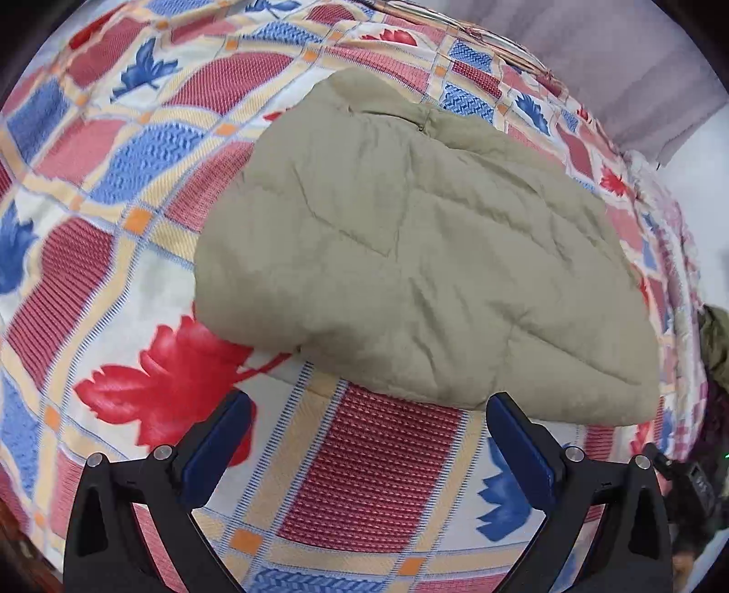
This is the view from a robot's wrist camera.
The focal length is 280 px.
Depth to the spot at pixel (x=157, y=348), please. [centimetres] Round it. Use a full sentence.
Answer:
From where the picture was taken, the spot at pixel (x=157, y=348) is about 15 centimetres away.
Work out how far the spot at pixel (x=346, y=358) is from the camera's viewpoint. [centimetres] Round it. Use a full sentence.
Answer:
Looking through the camera, the spot at pixel (x=346, y=358) is about 15 centimetres away.
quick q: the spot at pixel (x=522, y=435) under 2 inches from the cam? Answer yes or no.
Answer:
no
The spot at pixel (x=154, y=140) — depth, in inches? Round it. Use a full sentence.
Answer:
Seen from the camera, the spot at pixel (x=154, y=140) lies at a depth of 7 inches.
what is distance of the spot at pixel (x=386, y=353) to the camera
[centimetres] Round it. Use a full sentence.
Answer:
The estimated depth of the spot at pixel (x=386, y=353) from the camera is 15 centimetres.
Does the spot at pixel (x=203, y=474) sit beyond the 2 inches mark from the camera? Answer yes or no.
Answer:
yes
